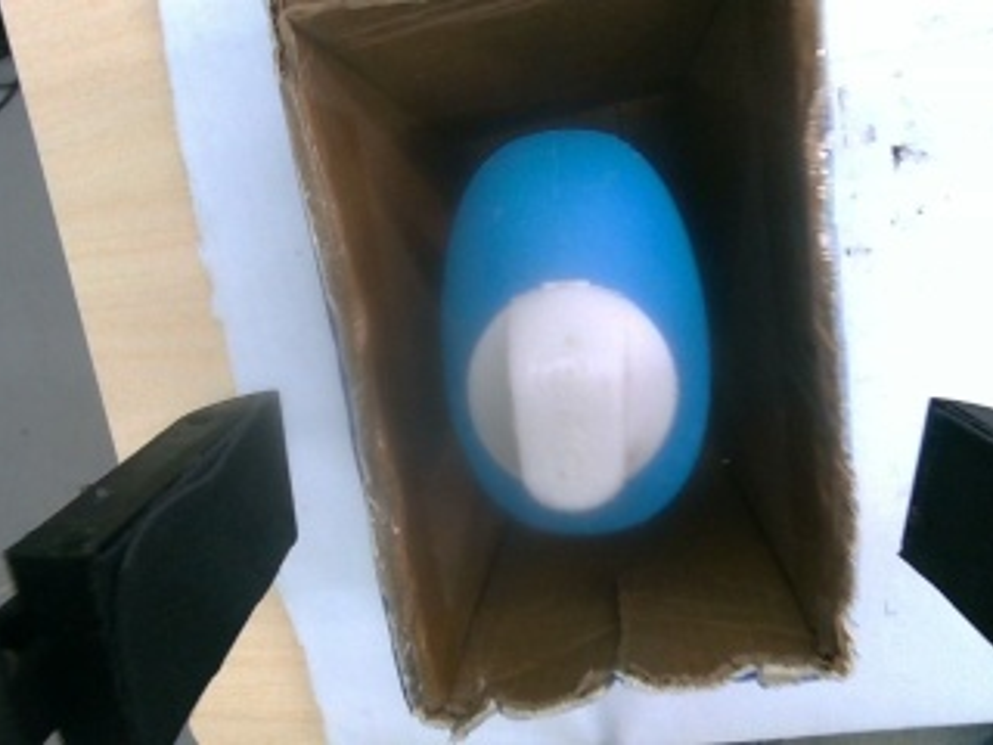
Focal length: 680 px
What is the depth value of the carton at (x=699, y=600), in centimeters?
16.7 cm
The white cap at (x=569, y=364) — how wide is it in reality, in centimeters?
3.2 cm
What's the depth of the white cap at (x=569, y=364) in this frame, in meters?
0.096 m
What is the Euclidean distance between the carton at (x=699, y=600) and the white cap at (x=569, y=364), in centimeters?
9.8 cm
